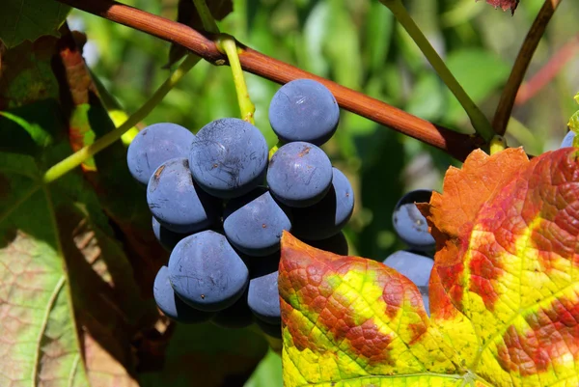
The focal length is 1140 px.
| real distance the small green stem @ (123, 127) to the grape cluster @ (241, 205) | 3.8 cm |
| measured depth of the small green stem @ (123, 127) | 24.2 cm |
| the blue grape @ (207, 271) distance from viewpoint | 21.7 cm |
| measured depth of the grape cluster @ (241, 205) | 21.9 cm |
| est. distance the ripe grape @ (229, 157) to the blue grape @ (207, 271) | 2.3 cm |
